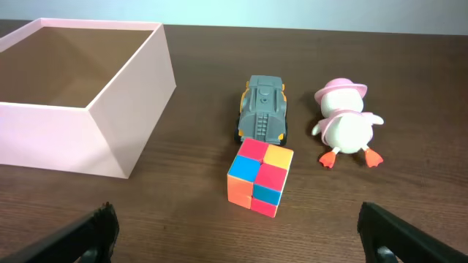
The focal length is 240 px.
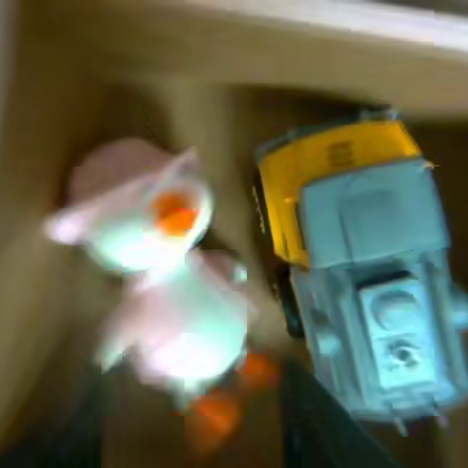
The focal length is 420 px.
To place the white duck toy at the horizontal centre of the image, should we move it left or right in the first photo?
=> Left.
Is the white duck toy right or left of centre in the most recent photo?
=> Left.
